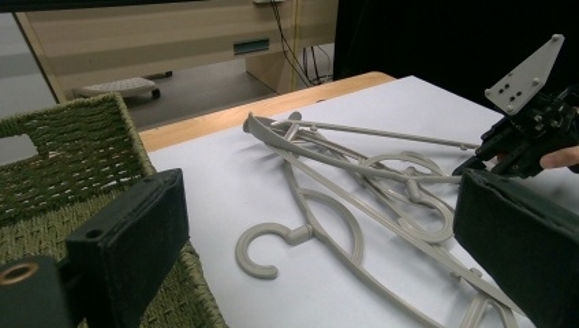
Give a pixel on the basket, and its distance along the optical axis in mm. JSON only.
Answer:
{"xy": [68, 135], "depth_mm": 299}

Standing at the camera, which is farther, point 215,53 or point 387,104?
point 215,53

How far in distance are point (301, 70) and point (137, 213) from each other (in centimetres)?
190.3

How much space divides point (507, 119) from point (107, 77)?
1.42 m

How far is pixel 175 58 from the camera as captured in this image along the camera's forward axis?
1.39 m

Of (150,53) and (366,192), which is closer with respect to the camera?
(366,192)

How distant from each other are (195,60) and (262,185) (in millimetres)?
1284

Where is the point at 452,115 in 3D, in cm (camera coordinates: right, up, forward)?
(30.4, 9.1, 55.1)

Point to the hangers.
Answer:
(369,185)

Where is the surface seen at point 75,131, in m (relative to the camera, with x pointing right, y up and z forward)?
(-0.220, 0.033, 0.302)

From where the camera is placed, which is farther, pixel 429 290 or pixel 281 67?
pixel 281 67

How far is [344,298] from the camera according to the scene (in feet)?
0.88

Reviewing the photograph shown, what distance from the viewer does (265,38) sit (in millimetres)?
1618

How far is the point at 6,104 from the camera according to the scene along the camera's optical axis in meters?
1.07

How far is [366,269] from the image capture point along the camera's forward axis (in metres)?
0.29

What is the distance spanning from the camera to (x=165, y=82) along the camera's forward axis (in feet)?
6.55

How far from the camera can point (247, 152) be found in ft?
1.43

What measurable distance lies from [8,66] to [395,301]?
4.579ft

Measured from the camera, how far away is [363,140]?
1.563 ft
